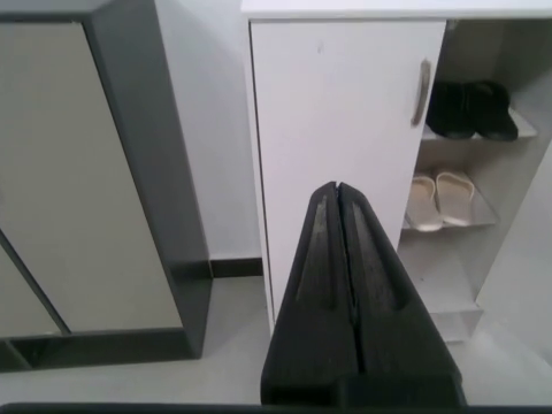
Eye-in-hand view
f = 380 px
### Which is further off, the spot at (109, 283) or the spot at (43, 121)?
the spot at (109, 283)

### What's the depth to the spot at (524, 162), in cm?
55.9 cm

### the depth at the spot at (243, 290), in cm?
92.2 cm

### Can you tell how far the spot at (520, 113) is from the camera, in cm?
56.7 cm

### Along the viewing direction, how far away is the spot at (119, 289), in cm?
64.7 cm

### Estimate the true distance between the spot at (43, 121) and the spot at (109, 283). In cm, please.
28.3 cm

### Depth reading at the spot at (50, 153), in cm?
49.4 cm

